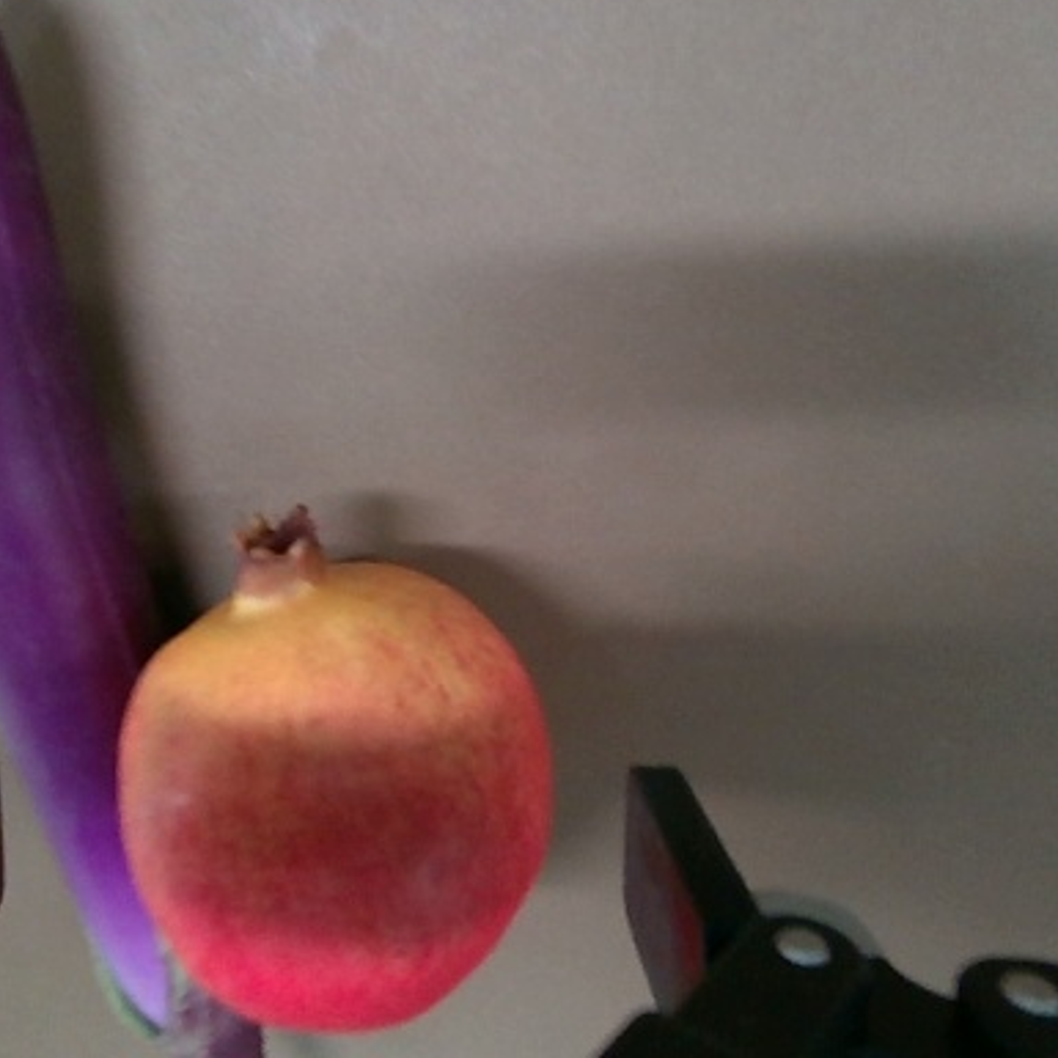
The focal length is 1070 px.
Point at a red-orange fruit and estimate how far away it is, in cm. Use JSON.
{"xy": [331, 798], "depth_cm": 15.8}
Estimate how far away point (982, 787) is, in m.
0.200
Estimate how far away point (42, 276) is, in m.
0.188
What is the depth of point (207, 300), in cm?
21.5
